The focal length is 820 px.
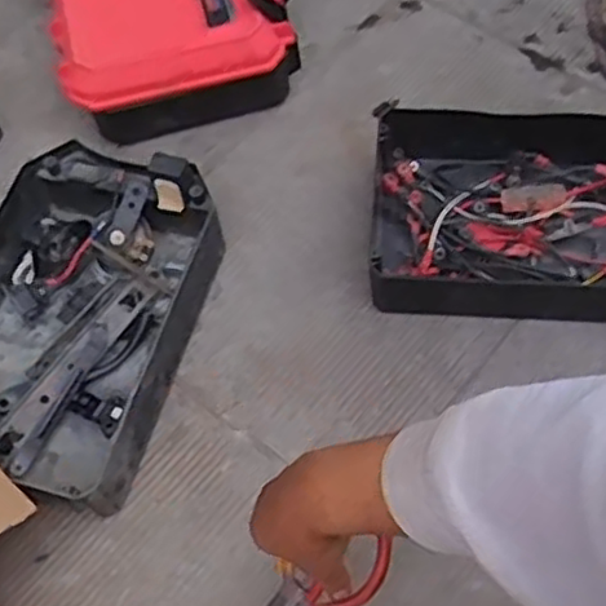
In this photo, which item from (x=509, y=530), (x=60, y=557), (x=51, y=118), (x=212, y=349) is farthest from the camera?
(x=51, y=118)

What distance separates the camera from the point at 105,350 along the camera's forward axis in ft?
2.778

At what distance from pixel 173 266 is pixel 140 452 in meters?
0.222

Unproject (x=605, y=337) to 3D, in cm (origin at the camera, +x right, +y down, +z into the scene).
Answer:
(31.7, 3.7, 83.1)

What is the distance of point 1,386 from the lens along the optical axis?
86.2 cm

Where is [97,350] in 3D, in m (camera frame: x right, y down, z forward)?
(-0.205, 0.050, 0.846)

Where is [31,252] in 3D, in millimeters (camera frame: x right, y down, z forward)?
(-281, -50, 894)

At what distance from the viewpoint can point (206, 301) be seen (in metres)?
0.882

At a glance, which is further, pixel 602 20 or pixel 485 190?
pixel 602 20

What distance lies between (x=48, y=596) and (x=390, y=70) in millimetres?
709

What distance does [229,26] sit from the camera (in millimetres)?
945

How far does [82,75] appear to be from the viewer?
0.928 meters

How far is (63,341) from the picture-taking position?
0.853 m

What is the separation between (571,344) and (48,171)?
0.586 meters

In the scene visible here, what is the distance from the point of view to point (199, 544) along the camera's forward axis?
756mm

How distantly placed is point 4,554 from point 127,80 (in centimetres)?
50.3

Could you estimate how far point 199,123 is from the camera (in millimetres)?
1018

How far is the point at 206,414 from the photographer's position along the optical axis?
0.827m

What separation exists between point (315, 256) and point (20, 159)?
15.11 inches

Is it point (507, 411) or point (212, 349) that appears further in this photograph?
point (212, 349)

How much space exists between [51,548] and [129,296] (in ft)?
0.852

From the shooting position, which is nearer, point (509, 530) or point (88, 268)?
point (509, 530)

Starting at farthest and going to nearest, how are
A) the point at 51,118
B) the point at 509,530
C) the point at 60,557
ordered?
the point at 51,118, the point at 60,557, the point at 509,530
